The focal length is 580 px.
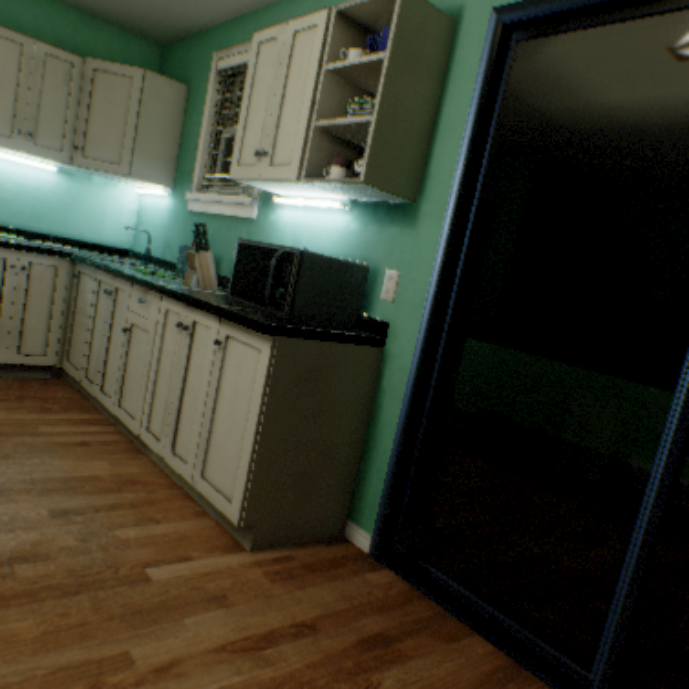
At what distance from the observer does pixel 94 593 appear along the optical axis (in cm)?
179

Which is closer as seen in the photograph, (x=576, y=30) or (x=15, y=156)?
(x=576, y=30)

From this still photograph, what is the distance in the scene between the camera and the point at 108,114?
13.0 feet

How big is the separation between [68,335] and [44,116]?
1425mm

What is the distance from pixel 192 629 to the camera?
171 centimetres

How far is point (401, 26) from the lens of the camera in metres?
2.15

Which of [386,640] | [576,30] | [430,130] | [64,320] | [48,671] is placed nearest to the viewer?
[48,671]

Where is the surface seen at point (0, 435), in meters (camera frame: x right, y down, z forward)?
(-1.69, 0.46, 2.87)

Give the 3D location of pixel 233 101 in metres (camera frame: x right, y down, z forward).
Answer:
(-0.72, -1.57, 3.85)

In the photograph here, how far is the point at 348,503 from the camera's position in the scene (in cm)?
253

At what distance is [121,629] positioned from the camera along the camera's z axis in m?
1.65

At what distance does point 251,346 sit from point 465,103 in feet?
4.02

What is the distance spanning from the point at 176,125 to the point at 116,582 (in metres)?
3.22

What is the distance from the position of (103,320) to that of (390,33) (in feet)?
7.53

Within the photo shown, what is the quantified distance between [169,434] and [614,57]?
2.67 m

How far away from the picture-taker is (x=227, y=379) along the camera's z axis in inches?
92.0

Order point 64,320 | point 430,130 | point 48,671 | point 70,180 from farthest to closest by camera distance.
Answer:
point 70,180
point 64,320
point 430,130
point 48,671

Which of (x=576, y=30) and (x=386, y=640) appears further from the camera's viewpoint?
(x=576, y=30)

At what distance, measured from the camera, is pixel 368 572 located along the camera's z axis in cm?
226

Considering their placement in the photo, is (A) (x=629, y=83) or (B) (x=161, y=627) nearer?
(B) (x=161, y=627)

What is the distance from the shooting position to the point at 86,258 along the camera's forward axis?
363 cm

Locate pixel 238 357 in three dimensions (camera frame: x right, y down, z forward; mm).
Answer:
(-415, 54, 2286)

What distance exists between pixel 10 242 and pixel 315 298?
7.74 ft
